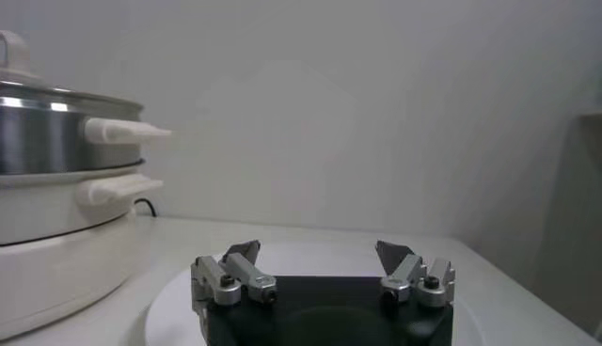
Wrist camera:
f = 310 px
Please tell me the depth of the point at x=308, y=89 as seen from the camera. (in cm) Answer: 61.9 centimeters
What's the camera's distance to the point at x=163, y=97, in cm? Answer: 64.0 centimeters
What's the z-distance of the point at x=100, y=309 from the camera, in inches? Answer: 12.7 inches
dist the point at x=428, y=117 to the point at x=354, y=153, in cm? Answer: 16.4 centimeters
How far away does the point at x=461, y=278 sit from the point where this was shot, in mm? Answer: 453 millimeters
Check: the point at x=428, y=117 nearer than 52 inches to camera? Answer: Yes
